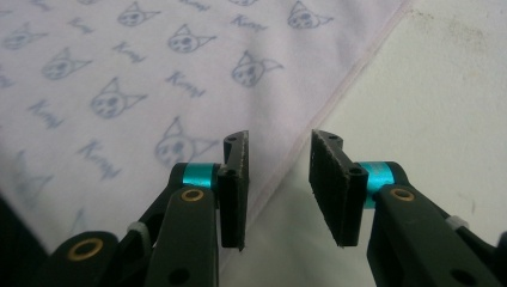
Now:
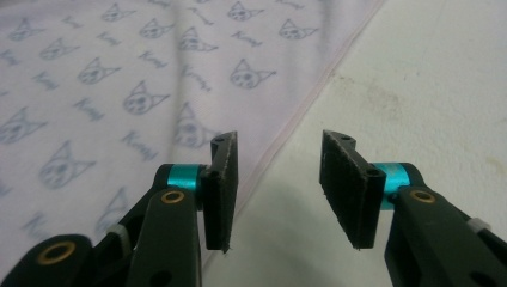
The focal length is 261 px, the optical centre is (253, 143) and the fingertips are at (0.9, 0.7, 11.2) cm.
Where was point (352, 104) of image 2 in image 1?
[433, 37]
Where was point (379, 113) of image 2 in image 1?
[463, 45]
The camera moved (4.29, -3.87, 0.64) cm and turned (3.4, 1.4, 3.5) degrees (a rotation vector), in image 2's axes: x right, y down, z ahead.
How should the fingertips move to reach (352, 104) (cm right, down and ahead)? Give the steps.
Match in image 1: (433, 37)
Lens distortion: small
With the camera's turn undone = (433, 37) rotated by (-3.4, -1.4, -3.5) degrees = (414, 46)
Shift in x = 414 - 352 = 62 px
Pixels from centre = 414 - 253 = 161 px
Depth = (focal length * move right - pixels from centre * move ahead) / shift = (261 * 4.29 - 161 * 0.64) / 62 = (1119.69 - 103.04) / 62 = 1016.65 / 62 = 16.4 cm
Right of the camera = (x - centre x) * depth / focal length = (352 - 253) * 16.4 / 261 = 6.2 cm
Down from the camera = (y - centre y) * depth / focal length = (104 - 143) * 16.4 / 261 = -2.5 cm
From the fingertips = (right, down, depth) - fingertips = (6.2, -2.5, 16.4) - (0.9, 0.7, 11.2) = (5.3, -3.2, 5.2) cm
Would closing now pinch that exact spot? no
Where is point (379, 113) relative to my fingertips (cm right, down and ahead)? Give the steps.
Match in image 1: (463, 45)
Lens distortion: small
With the camera's turn undone = (463, 45) rotated by (-3.4, -1.4, -3.5) degrees = (443, 52)
Shift in x = 443 - 379 = 64 px
Pixels from centre = 443 - 253 = 190 px
Depth = (focal length * move right - pixels from centre * move ahead) / shift = (261 * 4.29 - 190 * 0.64) / 64 = (1119.69 - 121.6) / 64 = 998.09 / 64 = 15.6 cm
Right of the camera = (x - centre x) * depth / focal length = (379 - 253) * 15.6 / 261 = 7.5 cm
Down from the camera = (y - centre y) * depth / focal length = (113 - 143) * 15.6 / 261 = -1.8 cm
From the fingertips = (right, down, depth) - fingertips = (7.5, -1.8, 15.6) - (0.9, 0.7, 11.2) = (6.6, -2.5, 4.4) cm
Would closing now pinch that exact spot? no
